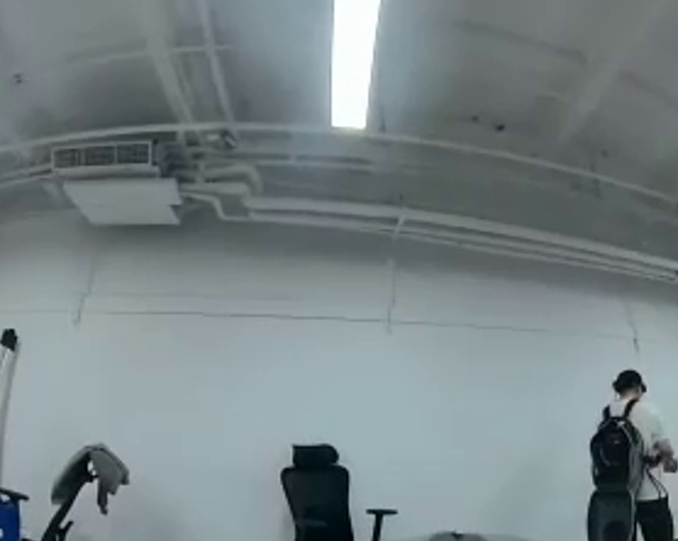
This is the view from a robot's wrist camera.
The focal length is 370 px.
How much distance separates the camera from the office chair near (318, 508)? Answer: approx. 6.7ft
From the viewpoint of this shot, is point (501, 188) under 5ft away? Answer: no
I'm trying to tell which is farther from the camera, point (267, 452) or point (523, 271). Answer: point (523, 271)
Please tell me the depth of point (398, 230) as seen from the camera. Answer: approx. 8.9ft
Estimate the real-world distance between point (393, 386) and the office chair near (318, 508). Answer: approx. 3.3ft
